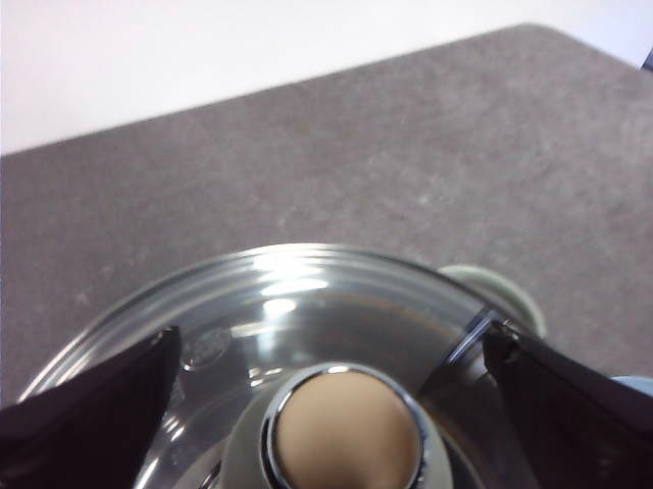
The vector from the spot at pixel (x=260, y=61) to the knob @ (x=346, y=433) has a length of 57.1 cm.
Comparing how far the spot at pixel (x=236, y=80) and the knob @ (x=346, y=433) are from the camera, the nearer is the knob @ (x=346, y=433).
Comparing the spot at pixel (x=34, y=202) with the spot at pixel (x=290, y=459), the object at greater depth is the spot at pixel (x=34, y=202).
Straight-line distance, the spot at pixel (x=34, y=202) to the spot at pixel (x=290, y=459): 45.1 cm.
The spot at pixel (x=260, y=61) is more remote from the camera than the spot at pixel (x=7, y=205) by 15.5 cm.
